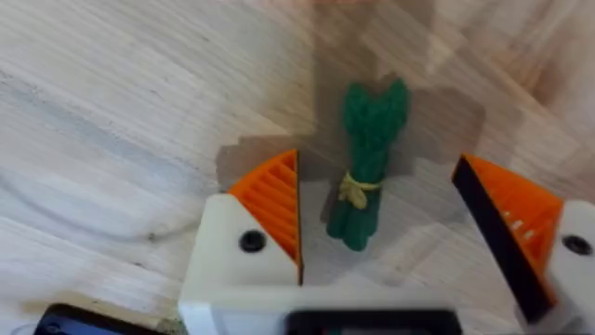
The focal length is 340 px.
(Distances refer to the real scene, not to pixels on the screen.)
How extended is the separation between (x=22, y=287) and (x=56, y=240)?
47mm

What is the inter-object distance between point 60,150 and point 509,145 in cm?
25.9

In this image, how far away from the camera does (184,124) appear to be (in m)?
0.185

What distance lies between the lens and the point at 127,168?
193 mm

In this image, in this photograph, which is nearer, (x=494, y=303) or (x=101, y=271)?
(x=101, y=271)

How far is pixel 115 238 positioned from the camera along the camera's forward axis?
211 mm

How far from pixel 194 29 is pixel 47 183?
4.83 inches

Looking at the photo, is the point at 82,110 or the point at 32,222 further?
the point at 32,222

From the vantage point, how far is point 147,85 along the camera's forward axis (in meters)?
0.176

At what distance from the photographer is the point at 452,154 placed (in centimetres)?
20.4

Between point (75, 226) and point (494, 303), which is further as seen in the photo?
point (494, 303)

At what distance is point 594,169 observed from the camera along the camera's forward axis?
215 mm

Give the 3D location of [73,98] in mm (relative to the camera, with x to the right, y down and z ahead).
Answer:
(-115, -38, 176)

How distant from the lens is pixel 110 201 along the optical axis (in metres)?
0.200

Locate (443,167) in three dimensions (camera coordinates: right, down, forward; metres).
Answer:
(0.091, -0.002, 0.207)

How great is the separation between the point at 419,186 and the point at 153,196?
0.162 m

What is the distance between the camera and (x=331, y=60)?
178 mm

